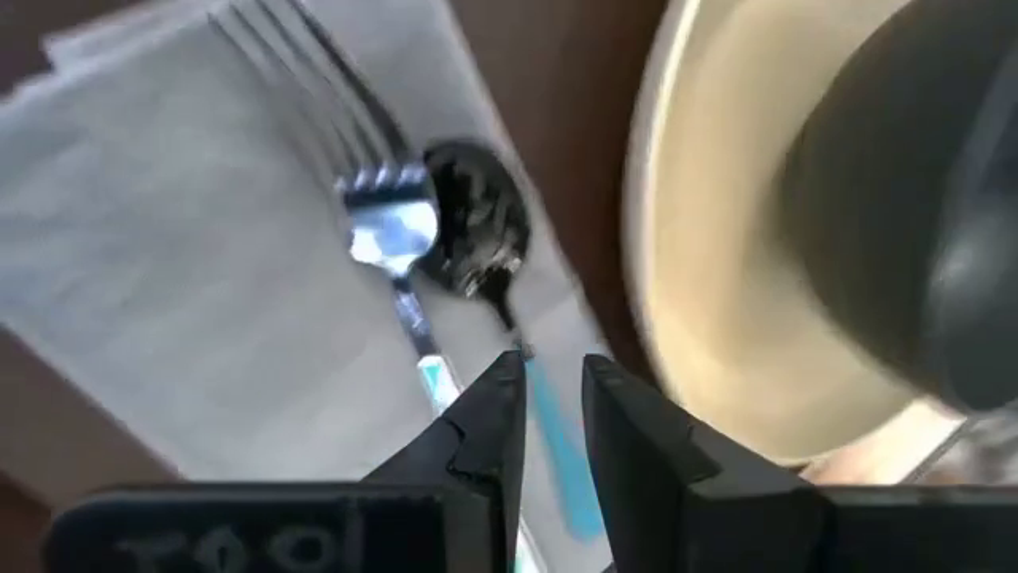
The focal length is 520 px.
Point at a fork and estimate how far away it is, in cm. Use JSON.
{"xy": [369, 167], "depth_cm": 12.2}
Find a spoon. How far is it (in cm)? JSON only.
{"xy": [471, 263], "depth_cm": 13.8}
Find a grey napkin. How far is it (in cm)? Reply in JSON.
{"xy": [188, 295], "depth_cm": 12.0}
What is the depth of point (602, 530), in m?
0.215
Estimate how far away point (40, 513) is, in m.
0.123
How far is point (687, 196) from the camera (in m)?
0.174
